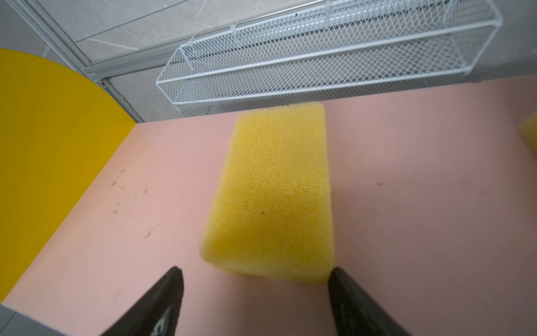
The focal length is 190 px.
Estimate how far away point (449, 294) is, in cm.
8.4
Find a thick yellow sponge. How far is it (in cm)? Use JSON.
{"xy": [273, 189], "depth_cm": 10.8}
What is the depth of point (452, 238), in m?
0.095
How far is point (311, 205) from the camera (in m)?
0.097
